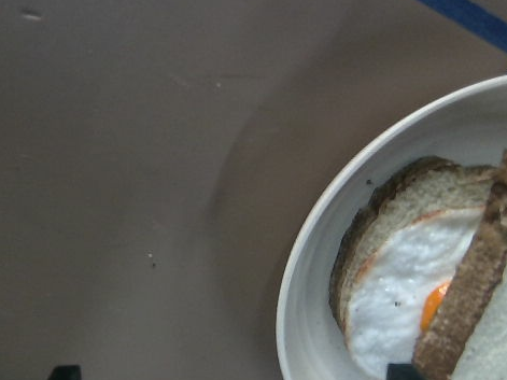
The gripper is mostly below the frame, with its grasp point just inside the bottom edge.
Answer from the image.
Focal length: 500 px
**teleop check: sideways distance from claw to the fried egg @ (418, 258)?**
Right: 8.2 centimetres.

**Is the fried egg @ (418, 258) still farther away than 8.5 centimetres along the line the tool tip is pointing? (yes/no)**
No.

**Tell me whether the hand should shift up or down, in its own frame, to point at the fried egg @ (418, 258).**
Up.

